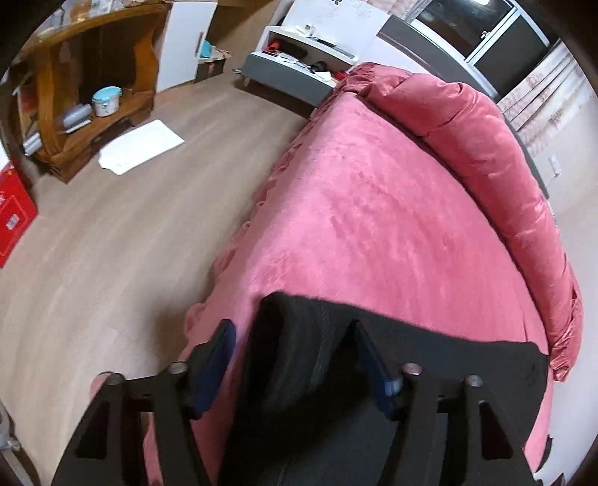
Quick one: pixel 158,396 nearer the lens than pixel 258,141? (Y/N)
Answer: Y
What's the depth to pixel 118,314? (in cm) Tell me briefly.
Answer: Approximately 43.5 centimetres.
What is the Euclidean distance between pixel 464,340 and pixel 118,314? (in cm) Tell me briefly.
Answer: My estimate is 64.6 centimetres.
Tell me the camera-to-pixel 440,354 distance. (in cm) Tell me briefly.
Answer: The camera is 13.5 centimetres from pixel 440,354.
